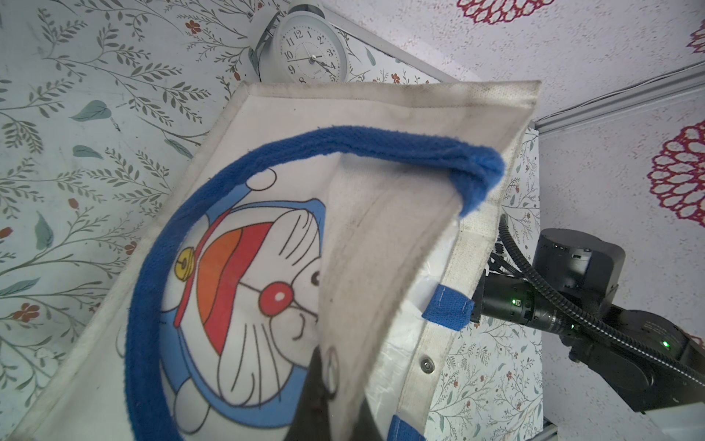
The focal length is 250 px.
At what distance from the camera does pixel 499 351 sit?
1.747 feet

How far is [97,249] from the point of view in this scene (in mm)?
245

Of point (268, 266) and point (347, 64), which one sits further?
point (347, 64)

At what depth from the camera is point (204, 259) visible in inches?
5.95

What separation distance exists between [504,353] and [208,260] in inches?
25.53

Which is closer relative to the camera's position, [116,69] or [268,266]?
[268,266]

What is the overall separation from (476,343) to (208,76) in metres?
0.63

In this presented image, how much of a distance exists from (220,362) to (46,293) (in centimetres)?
23.5

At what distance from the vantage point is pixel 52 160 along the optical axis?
23.3 centimetres

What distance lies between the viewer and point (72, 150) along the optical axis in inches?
9.45

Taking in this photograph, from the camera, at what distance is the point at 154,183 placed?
26.9 cm

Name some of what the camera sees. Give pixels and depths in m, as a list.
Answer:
- white alarm clock (310,54): 0.312 m

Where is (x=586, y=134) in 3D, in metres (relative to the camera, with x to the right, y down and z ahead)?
(0.648, -0.204, 0.633)

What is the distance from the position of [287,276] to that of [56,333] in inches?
10.36

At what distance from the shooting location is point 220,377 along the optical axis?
120 mm

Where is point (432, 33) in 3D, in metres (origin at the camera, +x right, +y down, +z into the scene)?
(0.175, -0.311, 0.440)

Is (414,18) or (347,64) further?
(414,18)

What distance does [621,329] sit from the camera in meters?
0.25
